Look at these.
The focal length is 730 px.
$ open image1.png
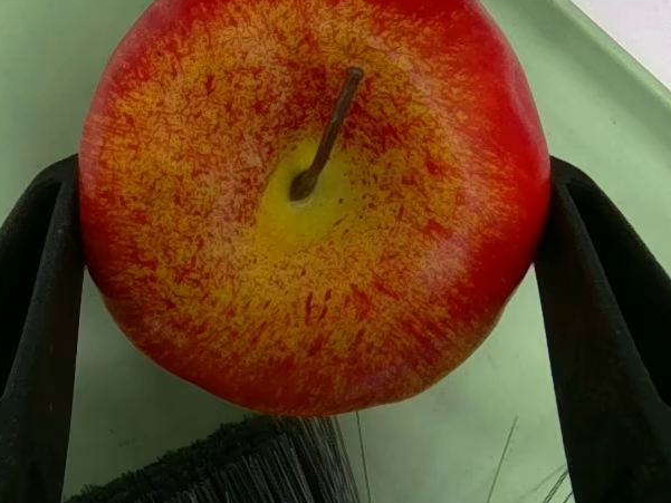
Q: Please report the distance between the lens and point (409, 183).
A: 99 mm
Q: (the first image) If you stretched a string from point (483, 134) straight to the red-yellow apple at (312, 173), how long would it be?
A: 23 mm
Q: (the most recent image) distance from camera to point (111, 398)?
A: 164 mm
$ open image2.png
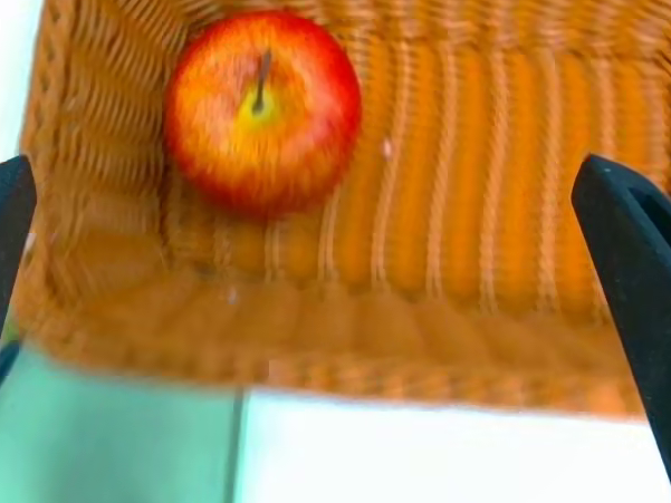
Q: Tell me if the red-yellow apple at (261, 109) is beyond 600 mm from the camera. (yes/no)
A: no
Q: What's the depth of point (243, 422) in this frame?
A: 324 mm
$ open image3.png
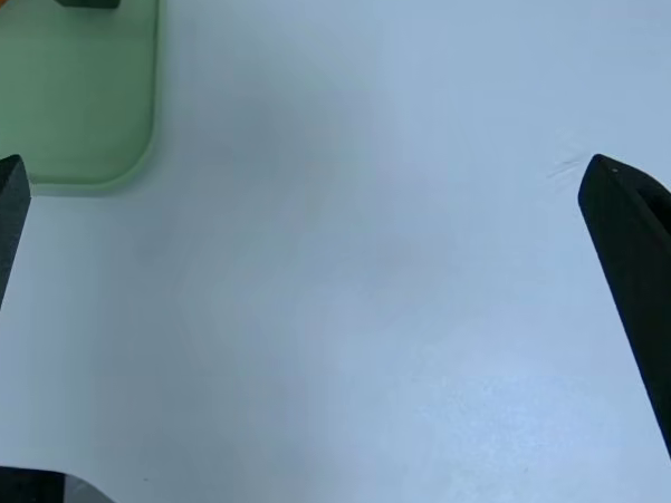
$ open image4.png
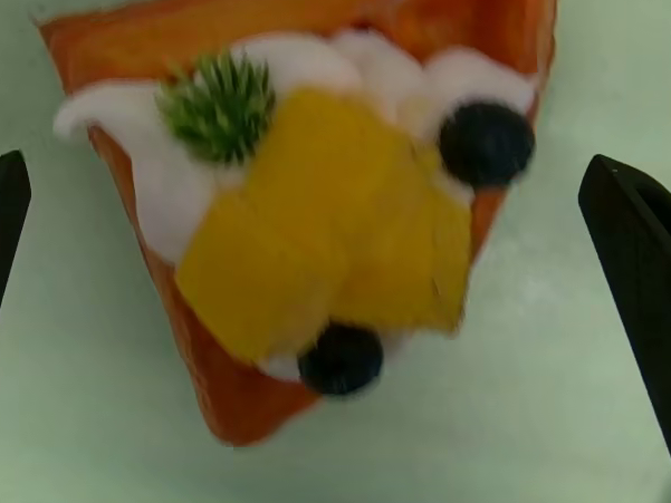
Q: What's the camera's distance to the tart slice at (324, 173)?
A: 97 mm
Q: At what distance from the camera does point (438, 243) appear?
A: 103 mm
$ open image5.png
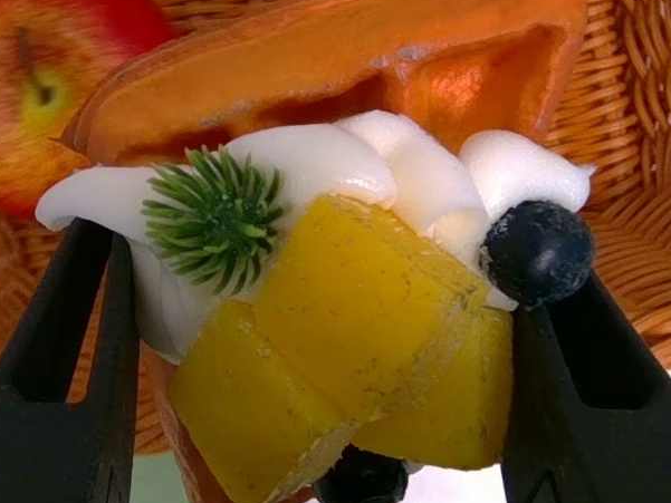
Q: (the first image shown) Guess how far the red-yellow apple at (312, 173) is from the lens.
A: 99 mm
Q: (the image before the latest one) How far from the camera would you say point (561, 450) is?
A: 182 mm
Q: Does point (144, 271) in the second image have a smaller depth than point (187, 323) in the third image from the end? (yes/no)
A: yes
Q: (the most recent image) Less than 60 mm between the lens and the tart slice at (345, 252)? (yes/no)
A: no
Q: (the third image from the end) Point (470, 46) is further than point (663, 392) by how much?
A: 256 mm
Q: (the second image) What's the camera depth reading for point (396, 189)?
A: 331 mm
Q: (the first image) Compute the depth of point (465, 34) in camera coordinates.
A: 101 mm
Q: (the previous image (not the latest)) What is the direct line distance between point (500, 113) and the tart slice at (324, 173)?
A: 25 mm
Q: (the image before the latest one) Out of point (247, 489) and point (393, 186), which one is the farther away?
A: point (247, 489)
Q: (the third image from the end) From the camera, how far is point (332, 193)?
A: 357 mm
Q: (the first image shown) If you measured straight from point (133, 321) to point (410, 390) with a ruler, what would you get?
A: 42 mm
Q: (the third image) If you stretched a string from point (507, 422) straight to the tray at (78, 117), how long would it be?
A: 258 mm
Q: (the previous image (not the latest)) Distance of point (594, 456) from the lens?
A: 184 mm
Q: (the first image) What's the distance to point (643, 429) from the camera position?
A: 81 mm
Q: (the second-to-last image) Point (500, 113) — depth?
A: 99 mm
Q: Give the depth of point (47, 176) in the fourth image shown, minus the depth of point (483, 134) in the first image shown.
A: 48 mm
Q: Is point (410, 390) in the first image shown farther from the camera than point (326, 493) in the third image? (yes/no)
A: no
